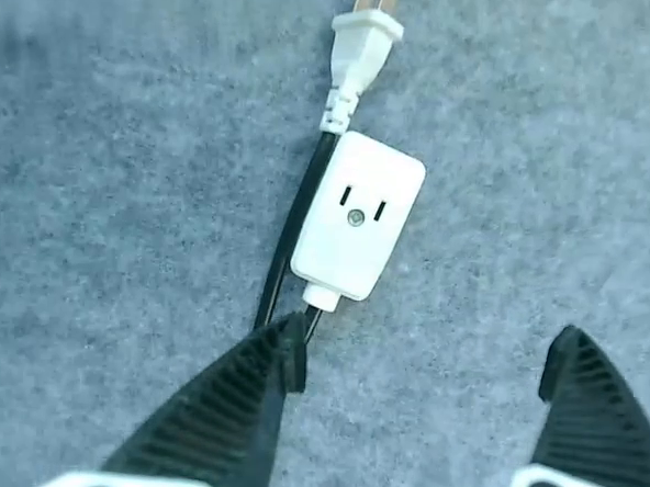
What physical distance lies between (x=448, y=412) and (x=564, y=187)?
0.091 m

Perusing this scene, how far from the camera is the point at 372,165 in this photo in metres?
0.154

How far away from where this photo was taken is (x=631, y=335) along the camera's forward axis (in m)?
0.176

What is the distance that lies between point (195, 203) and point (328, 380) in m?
0.078

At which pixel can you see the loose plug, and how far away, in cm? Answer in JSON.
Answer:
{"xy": [362, 42], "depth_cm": 15.9}

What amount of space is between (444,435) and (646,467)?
107 mm

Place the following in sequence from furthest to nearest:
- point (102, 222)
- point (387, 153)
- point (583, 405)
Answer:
point (102, 222)
point (387, 153)
point (583, 405)

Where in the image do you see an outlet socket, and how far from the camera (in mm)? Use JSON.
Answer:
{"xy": [357, 217], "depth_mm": 156}

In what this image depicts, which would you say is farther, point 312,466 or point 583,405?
point 312,466

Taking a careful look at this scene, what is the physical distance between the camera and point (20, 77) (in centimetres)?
17.2

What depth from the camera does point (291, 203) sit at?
17.4cm

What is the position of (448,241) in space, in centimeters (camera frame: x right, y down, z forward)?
(4.4, -0.1, 17.4)

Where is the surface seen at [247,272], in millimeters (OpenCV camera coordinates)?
(-27, 10, 175)

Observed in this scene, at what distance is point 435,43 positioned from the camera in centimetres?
17.2

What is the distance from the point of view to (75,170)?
17.4 cm

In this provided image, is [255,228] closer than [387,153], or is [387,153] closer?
[387,153]

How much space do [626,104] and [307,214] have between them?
0.121 metres

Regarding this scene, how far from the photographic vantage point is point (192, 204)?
0.174m

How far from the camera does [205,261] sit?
17.5 cm
